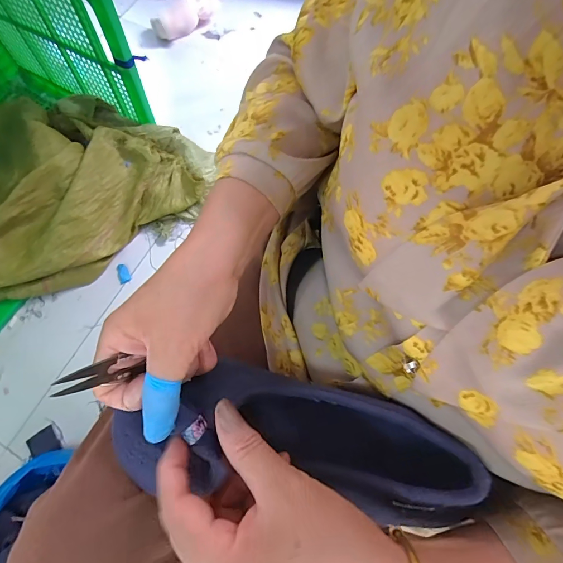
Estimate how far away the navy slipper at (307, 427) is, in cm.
24.3
